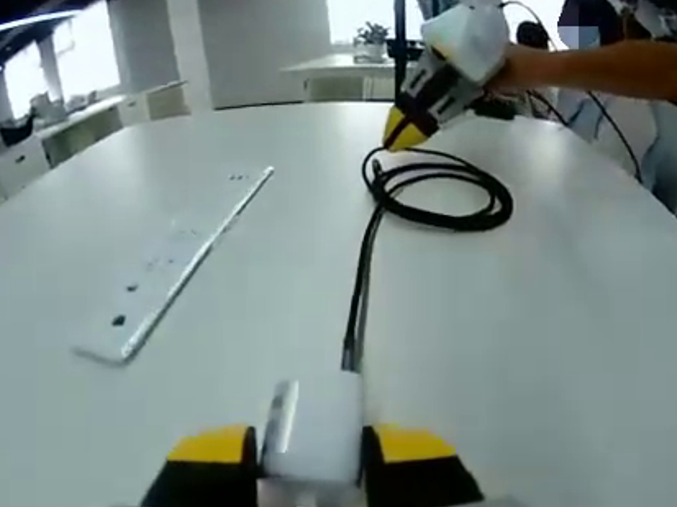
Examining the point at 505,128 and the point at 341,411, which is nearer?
the point at 341,411

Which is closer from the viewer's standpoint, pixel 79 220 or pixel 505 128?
pixel 79 220

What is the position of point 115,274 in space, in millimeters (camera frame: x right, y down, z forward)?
(-190, 17, 251)

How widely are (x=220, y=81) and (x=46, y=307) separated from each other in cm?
582.7

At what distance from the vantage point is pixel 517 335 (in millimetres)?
187

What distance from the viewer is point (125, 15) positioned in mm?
3054

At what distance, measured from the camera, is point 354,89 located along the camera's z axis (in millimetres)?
2284

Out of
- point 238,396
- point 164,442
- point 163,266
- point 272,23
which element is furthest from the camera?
point 272,23

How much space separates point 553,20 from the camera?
1304 mm

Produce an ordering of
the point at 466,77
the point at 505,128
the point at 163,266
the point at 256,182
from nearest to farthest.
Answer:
the point at 163,266 → the point at 466,77 → the point at 256,182 → the point at 505,128

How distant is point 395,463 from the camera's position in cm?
8.5

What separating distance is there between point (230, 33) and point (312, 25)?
1.343m

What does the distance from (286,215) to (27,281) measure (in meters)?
0.287

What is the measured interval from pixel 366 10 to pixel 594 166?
476.1 centimetres

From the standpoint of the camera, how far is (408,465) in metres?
0.083

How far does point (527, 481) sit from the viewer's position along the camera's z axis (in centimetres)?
11.4

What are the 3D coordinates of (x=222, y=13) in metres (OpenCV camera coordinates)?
(-1.736, -3.852, 4.301)

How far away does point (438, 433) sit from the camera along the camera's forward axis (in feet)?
0.464

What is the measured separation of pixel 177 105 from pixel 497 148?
4.175m

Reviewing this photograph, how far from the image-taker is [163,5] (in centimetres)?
298.7

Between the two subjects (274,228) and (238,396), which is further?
(274,228)

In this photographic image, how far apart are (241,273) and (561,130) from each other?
77.6 centimetres

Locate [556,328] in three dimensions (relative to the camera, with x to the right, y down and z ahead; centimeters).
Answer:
(14.3, 4.6, 18.8)
